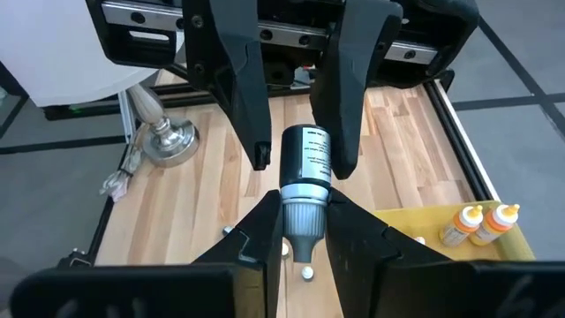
how wide would u say the small whitish food coloring bottle at (462, 226) is
In centimeters, please. Roughly is fine. Number only.
3
From the camera, how far is the small whitish food coloring bottle at (462, 226)? In centimeters, please. Roughly is fine. Number only.
43
